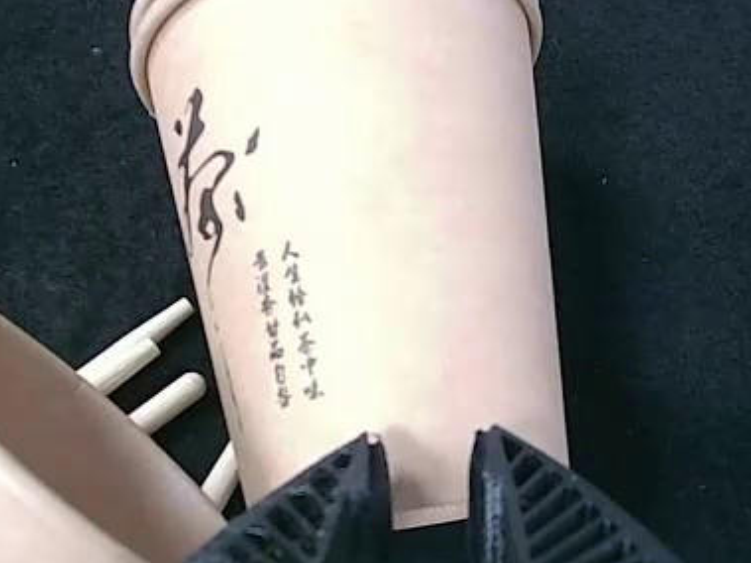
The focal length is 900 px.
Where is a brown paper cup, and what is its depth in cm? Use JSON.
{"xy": [337, 40], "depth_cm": 12.6}
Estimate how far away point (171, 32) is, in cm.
13.6
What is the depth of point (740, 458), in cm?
17.9
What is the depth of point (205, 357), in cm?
18.4
